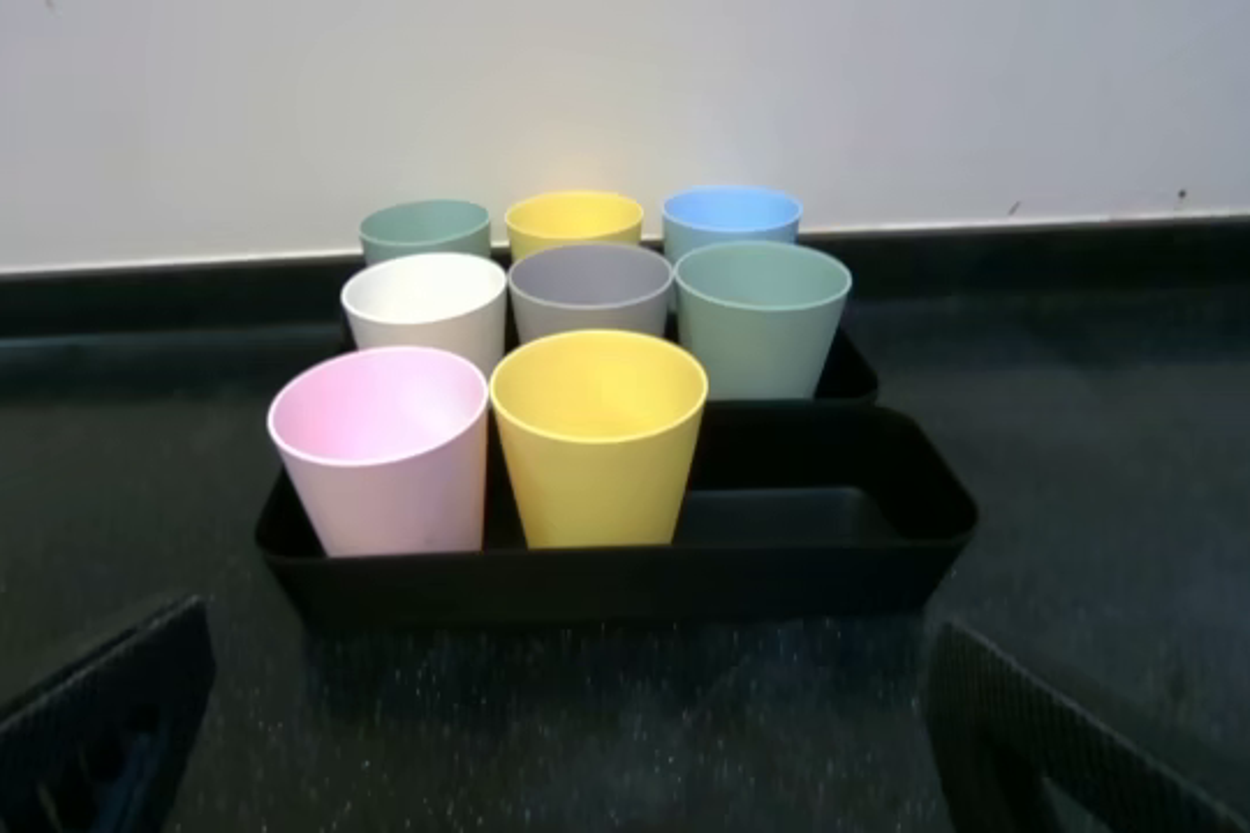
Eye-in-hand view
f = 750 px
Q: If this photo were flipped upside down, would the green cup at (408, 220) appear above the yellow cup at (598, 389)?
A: No.
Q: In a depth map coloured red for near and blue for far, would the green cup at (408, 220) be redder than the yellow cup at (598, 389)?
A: No.
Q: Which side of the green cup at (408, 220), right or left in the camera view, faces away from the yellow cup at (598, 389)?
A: Left.
